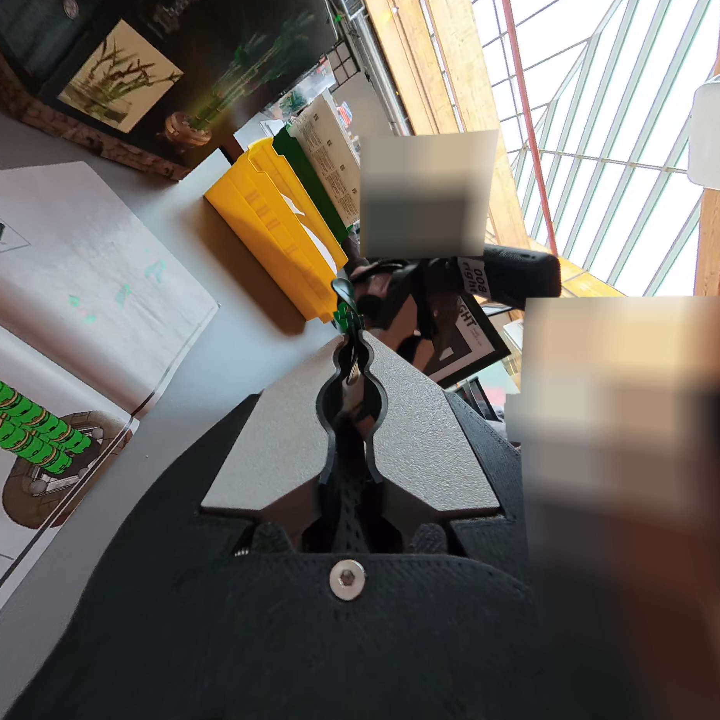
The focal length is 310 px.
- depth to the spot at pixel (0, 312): 7.2 inches
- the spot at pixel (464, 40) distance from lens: 184.6 inches
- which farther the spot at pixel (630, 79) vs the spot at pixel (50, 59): the spot at pixel (630, 79)
